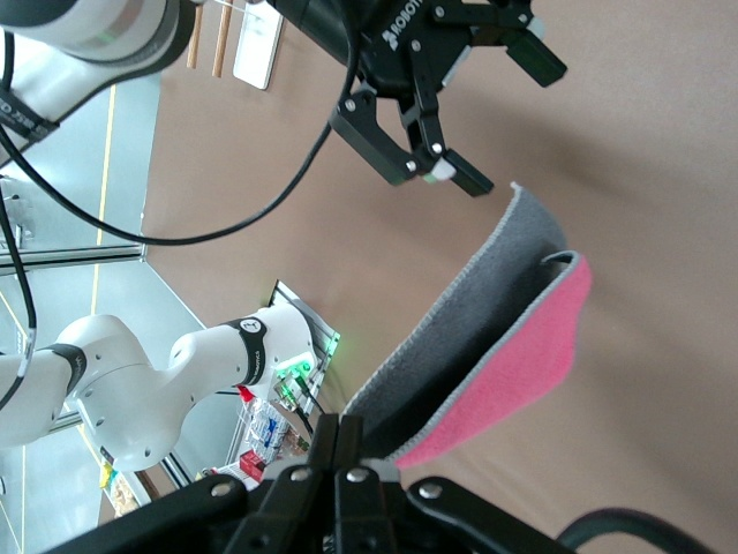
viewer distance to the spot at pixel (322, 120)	32.0in
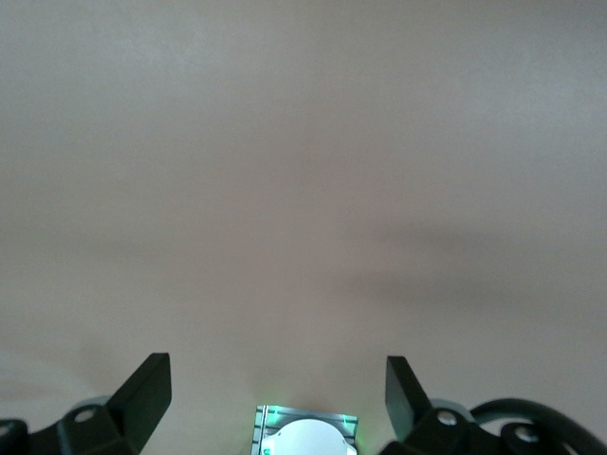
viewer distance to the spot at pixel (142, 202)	22.9in
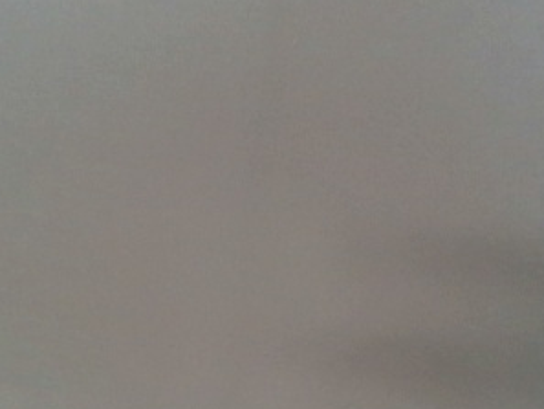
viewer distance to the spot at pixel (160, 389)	24.5in
